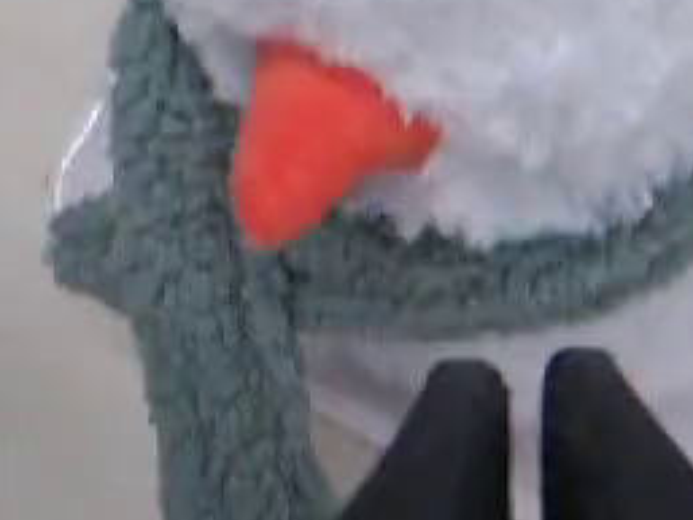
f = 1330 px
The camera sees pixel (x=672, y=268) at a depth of 22.4 cm.
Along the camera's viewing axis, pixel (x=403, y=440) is 10.1 cm out.
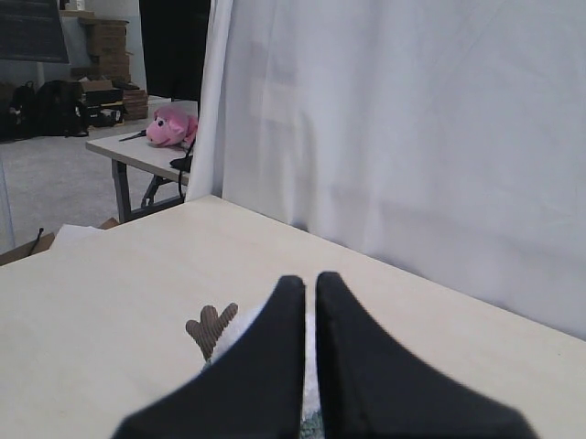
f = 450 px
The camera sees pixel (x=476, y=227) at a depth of 73.5 cm.
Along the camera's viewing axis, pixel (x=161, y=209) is 148.5 cm out.
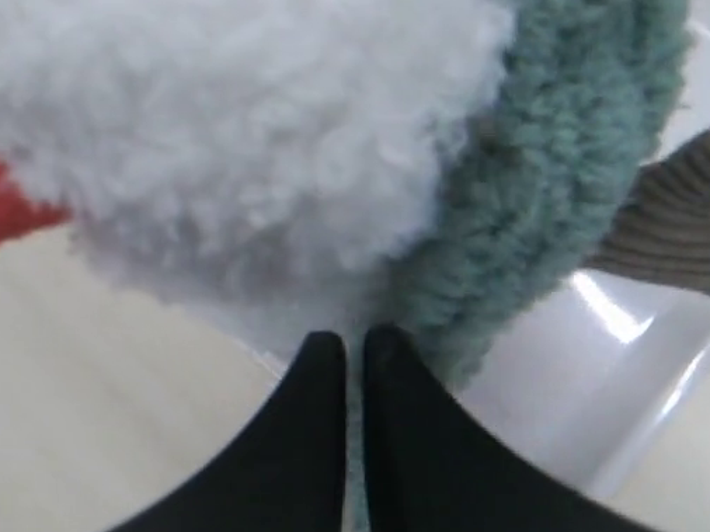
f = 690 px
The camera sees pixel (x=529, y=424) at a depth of 23.5 cm.
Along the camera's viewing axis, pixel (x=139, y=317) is 25.6 cm out.
